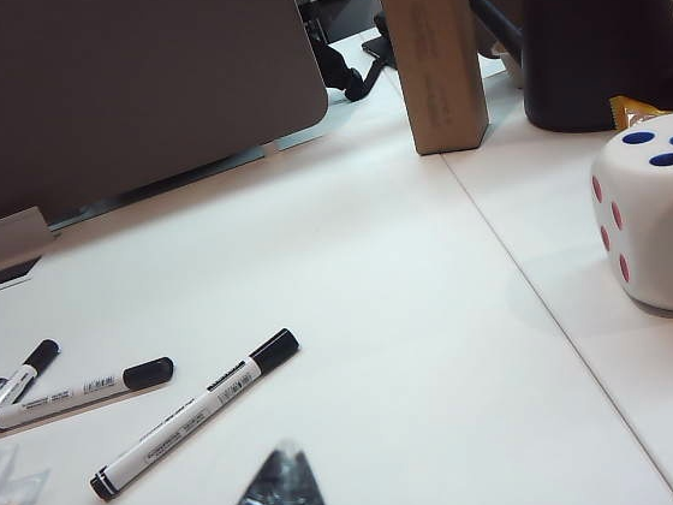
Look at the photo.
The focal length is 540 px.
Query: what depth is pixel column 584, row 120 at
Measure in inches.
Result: Around 20.3 in.
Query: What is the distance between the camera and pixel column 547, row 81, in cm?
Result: About 52.8 cm.
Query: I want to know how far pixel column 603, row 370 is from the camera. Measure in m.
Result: Close to 0.279 m.
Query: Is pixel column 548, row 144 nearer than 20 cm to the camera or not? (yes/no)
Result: No.
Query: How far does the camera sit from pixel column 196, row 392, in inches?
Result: Approximately 14.7 in.
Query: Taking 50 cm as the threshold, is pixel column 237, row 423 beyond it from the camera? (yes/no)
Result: No.
